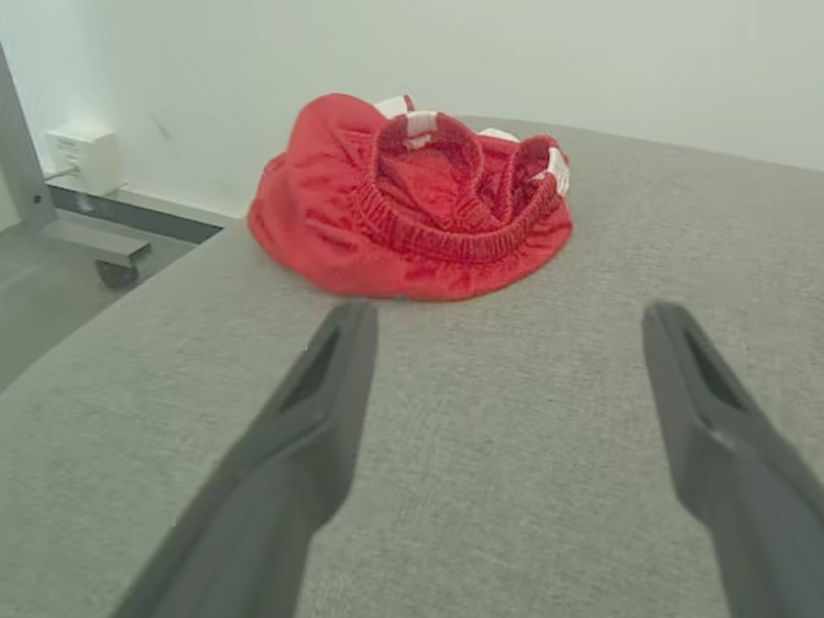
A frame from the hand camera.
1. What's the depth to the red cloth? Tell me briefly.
In this image, the depth of the red cloth is roughly 13.8 inches.
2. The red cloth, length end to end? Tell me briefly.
The overall length of the red cloth works out to 6.7 inches.
